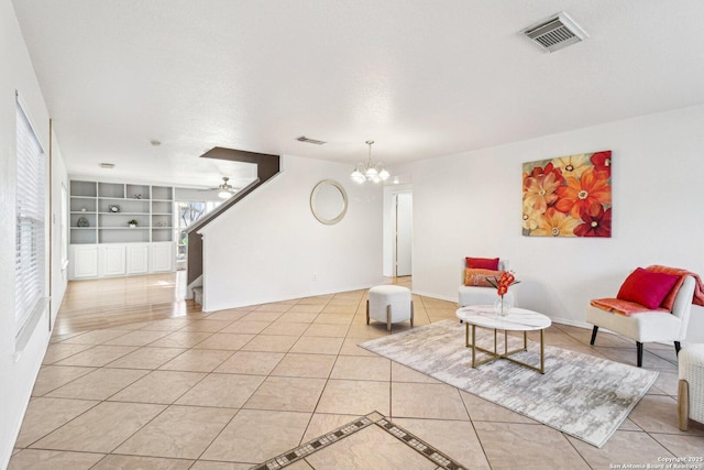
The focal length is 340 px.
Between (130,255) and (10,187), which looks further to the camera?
(130,255)

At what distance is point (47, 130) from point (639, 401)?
237 inches

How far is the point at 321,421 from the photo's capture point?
87.6 inches

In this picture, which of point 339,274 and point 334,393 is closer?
point 334,393

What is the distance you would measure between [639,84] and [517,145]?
6.27ft

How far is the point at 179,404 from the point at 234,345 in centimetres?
122

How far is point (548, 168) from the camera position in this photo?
4.54 metres

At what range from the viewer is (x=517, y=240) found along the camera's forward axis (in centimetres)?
491

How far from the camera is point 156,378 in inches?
113

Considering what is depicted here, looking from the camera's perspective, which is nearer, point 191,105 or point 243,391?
point 243,391

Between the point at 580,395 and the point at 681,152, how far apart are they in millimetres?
2905

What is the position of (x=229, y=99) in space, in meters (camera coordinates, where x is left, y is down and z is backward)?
(1.18, -1.31, -3.32)

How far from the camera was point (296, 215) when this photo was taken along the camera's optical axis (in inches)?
235

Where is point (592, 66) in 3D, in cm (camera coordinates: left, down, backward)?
(-184, -129, -264)

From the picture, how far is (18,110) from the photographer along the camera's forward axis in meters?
2.34

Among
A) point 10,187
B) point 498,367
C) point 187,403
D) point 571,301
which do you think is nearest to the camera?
point 10,187

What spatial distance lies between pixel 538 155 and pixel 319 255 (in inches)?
150

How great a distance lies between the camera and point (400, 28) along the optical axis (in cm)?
211

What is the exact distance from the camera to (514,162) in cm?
492

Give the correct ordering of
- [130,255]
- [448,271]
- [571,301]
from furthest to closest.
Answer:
[130,255]
[448,271]
[571,301]

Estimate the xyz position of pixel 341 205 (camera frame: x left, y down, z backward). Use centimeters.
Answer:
(20, -57, -657)

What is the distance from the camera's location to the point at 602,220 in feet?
13.4

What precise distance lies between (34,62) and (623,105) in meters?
5.19
